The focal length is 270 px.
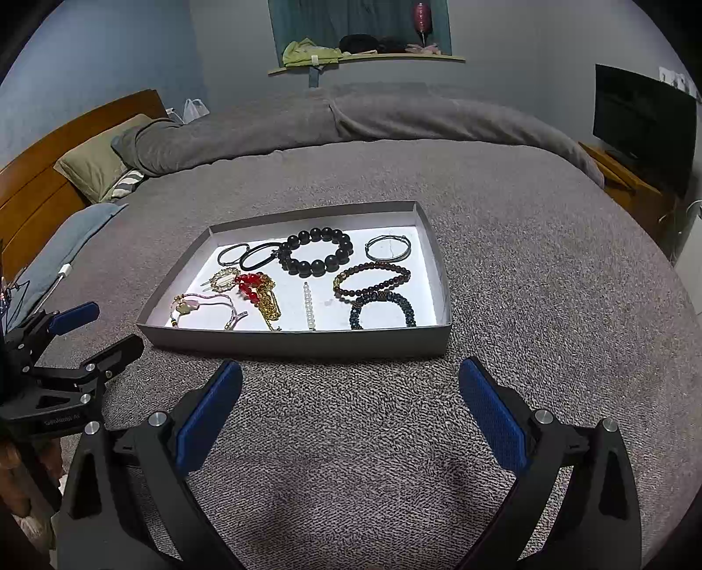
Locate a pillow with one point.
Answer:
[94,169]

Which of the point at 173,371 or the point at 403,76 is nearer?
the point at 173,371

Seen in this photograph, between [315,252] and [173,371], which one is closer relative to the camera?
[173,371]

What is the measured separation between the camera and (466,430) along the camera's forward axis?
0.154 meters

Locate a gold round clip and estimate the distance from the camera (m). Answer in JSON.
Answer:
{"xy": [222, 279], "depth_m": 0.307}

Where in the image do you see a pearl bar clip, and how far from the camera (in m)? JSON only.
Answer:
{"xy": [309, 306], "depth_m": 0.252}

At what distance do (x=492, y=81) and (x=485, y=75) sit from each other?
0.256ft

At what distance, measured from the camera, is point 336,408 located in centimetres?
17.7

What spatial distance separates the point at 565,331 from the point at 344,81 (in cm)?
235.7

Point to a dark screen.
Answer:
[643, 127]

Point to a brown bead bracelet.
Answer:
(373, 279)

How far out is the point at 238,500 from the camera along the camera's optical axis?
13.8cm

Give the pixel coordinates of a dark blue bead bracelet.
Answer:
(383, 309)

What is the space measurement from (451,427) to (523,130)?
2.557 ft

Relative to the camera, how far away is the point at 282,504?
0.140 m

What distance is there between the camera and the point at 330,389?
0.611 feet

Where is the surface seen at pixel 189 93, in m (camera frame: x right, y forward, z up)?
(-1.359, 1.574, 1.672)

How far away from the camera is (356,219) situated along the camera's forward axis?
330 mm

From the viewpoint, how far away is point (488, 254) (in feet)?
0.874

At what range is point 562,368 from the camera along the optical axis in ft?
0.526

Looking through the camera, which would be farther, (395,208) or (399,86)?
(399,86)

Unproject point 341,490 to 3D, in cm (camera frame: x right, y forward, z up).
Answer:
(-0.4, 14.4, -13.7)

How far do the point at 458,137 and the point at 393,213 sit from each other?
49.6 centimetres
